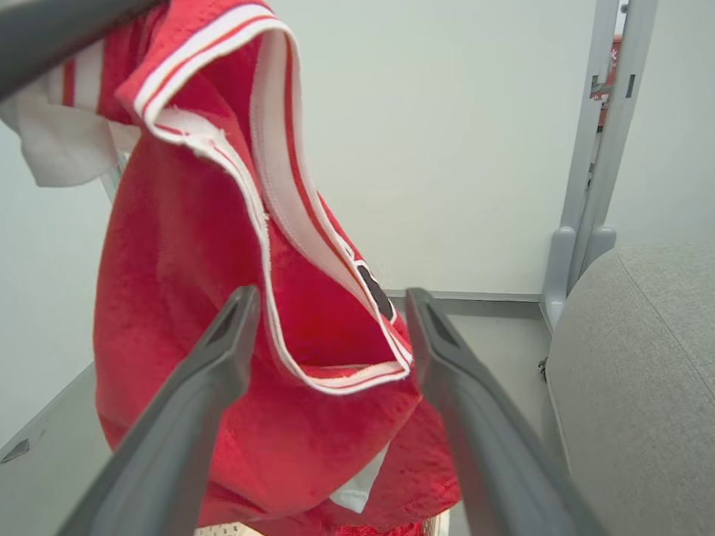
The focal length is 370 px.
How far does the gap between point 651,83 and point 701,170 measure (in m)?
0.175

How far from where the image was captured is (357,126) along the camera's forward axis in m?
0.707

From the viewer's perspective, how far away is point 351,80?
667 mm

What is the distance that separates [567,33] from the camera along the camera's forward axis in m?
0.587

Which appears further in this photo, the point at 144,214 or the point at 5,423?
the point at 5,423

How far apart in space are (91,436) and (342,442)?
765mm

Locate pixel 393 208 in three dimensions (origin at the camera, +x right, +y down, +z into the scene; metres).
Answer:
(0.074, -0.123, 0.777)

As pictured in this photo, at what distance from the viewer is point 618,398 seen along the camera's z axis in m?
0.356

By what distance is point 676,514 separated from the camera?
0.854 feet

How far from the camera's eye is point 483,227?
76.4 cm

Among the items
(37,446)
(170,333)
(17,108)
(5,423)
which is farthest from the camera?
(37,446)

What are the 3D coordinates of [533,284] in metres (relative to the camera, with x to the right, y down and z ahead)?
(0.368, 0.034, 0.808)

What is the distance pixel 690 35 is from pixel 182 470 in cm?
81.8

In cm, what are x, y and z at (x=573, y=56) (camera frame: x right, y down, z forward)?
(34.2, -33.6, 60.1)

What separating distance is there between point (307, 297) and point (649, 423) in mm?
320

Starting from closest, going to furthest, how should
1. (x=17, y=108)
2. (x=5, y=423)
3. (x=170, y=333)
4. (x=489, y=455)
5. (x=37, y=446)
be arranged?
(x=489, y=455) < (x=17, y=108) < (x=170, y=333) < (x=5, y=423) < (x=37, y=446)

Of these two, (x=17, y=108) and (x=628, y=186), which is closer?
(x=17, y=108)

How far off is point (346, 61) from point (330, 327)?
635 mm

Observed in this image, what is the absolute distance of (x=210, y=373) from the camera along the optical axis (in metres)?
0.075

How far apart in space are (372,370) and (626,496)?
0.306 metres

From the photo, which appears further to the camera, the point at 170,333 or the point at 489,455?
the point at 170,333

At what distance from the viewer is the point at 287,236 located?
14.1 centimetres

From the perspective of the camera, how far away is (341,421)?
165 millimetres
